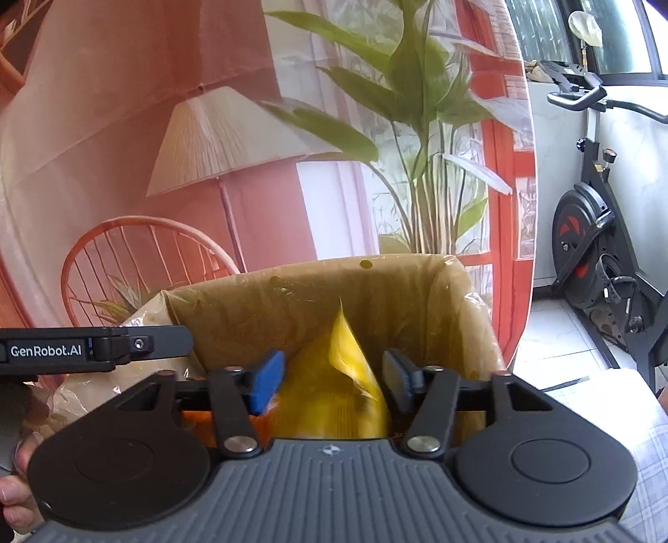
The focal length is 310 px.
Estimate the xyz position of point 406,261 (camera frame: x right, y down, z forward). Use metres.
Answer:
(0.062, -0.011, 0.247)

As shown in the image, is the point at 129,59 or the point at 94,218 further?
the point at 94,218

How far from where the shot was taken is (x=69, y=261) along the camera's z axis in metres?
0.403

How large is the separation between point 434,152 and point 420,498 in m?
0.424

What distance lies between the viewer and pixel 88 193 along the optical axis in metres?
0.364

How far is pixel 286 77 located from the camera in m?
0.338

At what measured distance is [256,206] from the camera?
40.9 centimetres

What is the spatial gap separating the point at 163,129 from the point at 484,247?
506 millimetres

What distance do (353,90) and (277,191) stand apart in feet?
0.562

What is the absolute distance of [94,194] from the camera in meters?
0.367

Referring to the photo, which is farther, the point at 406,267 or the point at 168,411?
the point at 406,267

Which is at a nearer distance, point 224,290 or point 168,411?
point 168,411

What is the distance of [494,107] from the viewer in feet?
1.207

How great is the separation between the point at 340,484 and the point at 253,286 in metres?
0.250

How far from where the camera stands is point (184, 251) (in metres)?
0.424

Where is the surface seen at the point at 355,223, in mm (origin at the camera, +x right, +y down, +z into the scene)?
(35, -73, 432)

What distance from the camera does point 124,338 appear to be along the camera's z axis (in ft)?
0.644

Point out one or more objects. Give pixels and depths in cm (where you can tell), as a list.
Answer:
- box (317, 272): 26.8 cm
- printed backdrop (209, 138): 36.1 cm
- yellow snack bag (342, 393)
- exercise bike (593, 234): 77.3 cm
